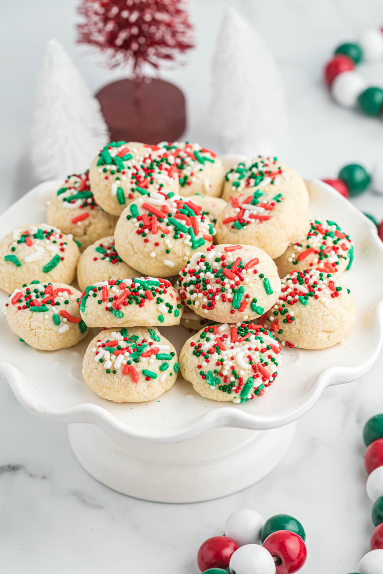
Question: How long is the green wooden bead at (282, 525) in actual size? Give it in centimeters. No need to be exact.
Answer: 2 centimeters.

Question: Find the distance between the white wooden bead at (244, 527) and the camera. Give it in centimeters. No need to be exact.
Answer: 46 centimeters.

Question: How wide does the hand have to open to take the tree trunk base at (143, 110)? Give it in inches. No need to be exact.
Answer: 2 inches.

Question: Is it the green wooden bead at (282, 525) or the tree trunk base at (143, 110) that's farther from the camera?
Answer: The tree trunk base.

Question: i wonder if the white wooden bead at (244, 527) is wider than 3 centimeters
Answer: No.

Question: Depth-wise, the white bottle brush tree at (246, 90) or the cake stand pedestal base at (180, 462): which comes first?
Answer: The cake stand pedestal base.

